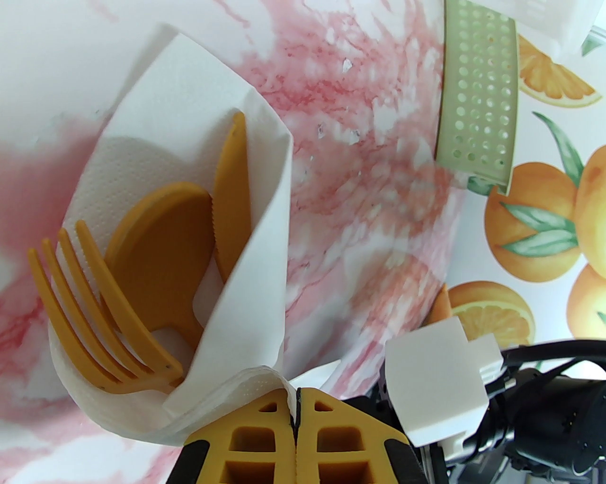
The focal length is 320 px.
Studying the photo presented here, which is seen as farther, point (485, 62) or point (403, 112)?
point (485, 62)

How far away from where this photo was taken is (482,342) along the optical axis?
3.75 inches

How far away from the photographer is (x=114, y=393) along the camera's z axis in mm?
63

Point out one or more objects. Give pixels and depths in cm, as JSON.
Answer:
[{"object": "paper napkin", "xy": [189, 123], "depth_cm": 7.7}]

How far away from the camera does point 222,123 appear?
85 mm

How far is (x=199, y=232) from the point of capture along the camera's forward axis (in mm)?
85

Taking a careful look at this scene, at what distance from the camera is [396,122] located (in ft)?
0.64

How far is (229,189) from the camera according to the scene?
8.6 cm

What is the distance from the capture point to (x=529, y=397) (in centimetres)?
13.2

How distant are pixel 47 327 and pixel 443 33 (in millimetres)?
375

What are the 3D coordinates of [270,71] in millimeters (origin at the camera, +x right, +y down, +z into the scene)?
(-8, -59, 98)

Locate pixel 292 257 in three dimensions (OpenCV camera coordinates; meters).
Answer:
(-0.001, 0.006, 0.142)

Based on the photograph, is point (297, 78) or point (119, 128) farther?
point (297, 78)

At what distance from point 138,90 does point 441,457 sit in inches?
8.05

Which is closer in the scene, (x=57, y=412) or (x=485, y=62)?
(x=57, y=412)

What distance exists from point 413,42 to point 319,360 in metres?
0.24

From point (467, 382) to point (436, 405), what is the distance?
13 millimetres

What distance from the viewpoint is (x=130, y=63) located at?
0.06 metres
